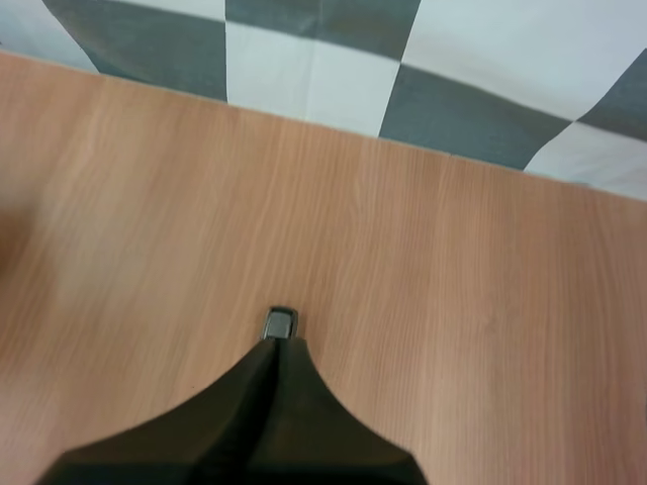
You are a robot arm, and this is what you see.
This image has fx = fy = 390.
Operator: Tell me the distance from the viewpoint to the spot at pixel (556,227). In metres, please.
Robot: Its depth is about 0.388 m.
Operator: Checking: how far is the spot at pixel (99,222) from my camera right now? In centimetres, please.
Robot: I'd estimate 33.8 cm.
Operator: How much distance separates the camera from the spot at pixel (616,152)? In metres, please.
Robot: I'd say 0.354 m.
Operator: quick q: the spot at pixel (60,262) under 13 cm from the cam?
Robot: no
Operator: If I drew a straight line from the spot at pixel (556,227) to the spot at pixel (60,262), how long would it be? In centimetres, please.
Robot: 45.6 cm or so.
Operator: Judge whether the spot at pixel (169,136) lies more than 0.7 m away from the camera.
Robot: no
